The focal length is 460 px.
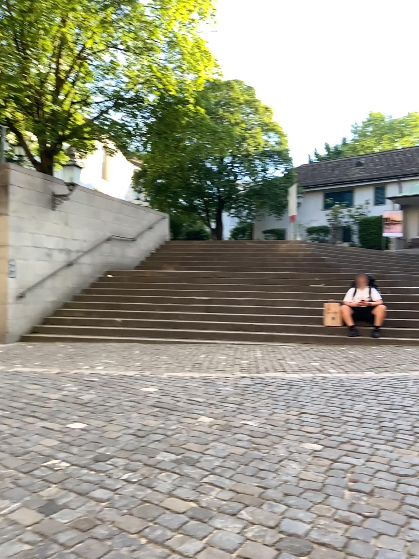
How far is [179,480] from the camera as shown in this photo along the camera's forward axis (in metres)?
2.85

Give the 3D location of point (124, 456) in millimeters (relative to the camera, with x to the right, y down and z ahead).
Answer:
(-590, 1282, 3254)

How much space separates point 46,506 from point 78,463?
0.60 meters

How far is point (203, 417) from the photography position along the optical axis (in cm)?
420

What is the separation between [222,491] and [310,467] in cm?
67

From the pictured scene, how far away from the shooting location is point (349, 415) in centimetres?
420

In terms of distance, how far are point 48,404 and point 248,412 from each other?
2049 mm

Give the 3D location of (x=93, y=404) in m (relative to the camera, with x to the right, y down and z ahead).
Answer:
(-1.16, 1.31, 4.68)

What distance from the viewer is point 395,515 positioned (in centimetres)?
240

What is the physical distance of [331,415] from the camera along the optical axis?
13.8 ft

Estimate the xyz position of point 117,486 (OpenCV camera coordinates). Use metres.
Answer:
(-0.54, 1.28, 2.79)

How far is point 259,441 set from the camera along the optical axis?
11.6ft

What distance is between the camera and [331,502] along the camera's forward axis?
256cm

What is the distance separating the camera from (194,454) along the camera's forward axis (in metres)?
3.27

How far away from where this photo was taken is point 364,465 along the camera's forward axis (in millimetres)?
3035
